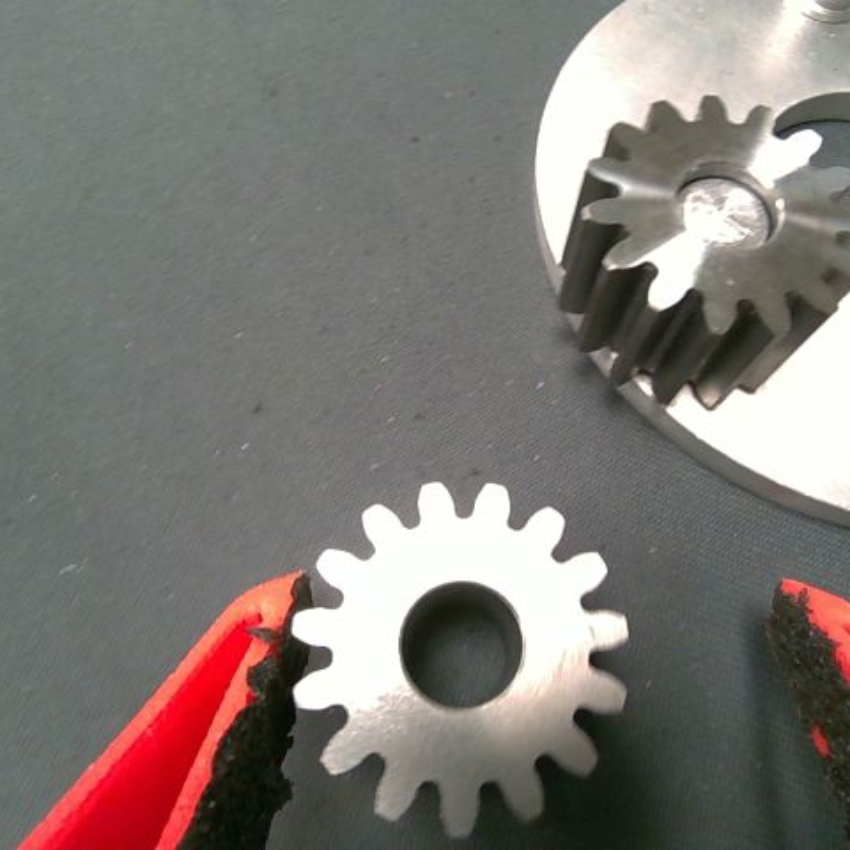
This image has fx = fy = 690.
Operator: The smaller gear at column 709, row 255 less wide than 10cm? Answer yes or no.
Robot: yes
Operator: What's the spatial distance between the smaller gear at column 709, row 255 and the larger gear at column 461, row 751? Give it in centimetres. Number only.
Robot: 7.3
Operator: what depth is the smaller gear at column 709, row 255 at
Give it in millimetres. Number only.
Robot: 97
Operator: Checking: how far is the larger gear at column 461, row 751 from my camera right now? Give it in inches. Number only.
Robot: 3.1
